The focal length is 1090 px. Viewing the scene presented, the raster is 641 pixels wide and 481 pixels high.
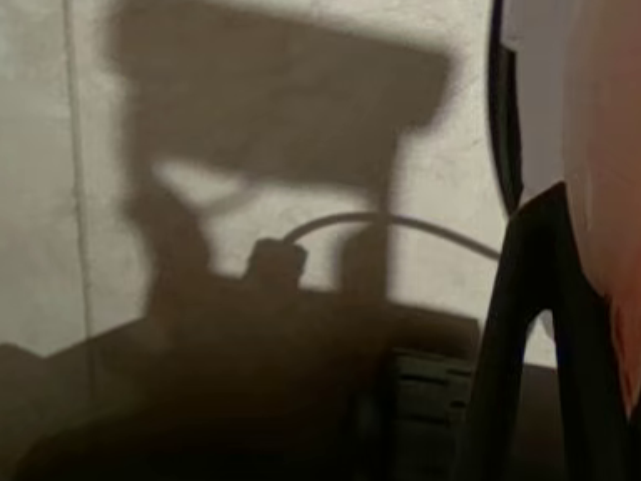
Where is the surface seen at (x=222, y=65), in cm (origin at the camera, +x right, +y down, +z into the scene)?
(-4.1, -7.7, 49.0)

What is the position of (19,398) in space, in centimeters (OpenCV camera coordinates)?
(-16.4, 8.9, 63.5)

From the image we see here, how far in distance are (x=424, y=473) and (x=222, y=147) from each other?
17.8 centimetres

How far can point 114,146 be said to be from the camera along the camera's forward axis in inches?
20.61

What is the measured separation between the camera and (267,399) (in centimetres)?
62.3

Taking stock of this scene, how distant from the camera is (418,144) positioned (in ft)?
1.656

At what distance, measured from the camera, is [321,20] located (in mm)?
470

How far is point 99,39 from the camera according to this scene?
0.489m

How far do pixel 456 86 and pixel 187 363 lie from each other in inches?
8.95

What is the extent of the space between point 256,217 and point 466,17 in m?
0.148

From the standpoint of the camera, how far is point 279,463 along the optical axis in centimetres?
58.7

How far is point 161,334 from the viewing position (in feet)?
1.960

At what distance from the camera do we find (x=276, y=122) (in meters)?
0.505

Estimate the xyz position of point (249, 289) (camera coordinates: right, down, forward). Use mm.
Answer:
(-34, 26, 572)

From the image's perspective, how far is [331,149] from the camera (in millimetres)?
511
